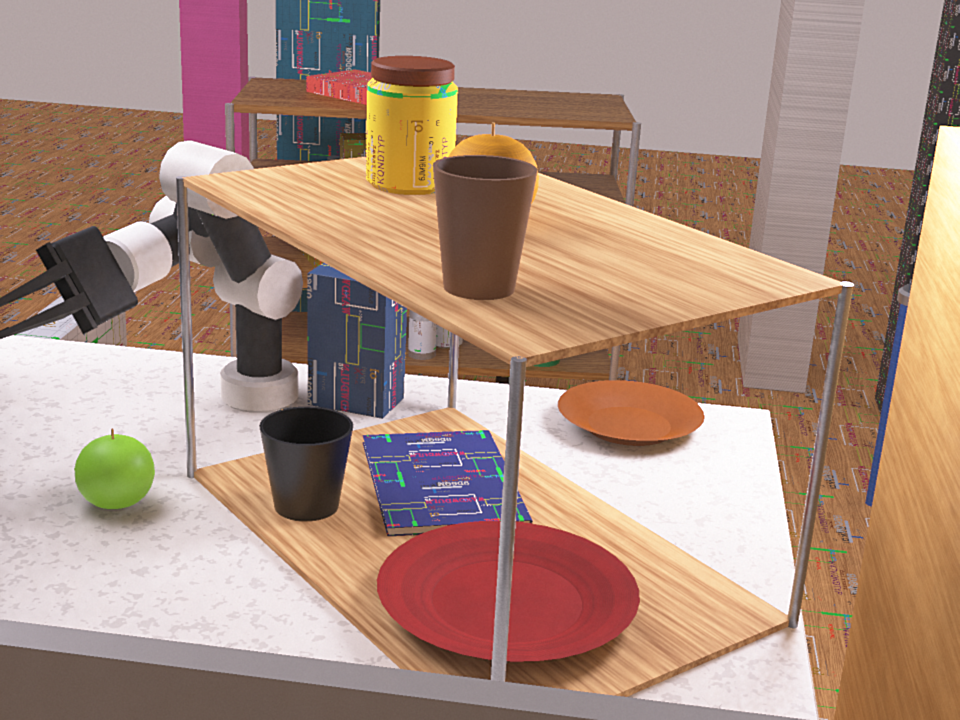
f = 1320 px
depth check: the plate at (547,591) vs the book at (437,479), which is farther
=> The book.
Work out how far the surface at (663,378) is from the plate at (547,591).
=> 2.23 m.
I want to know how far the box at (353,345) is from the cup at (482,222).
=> 0.55 m.
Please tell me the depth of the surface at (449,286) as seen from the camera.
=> 0.90 m.
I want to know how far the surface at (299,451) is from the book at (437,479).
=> 0.16 m.
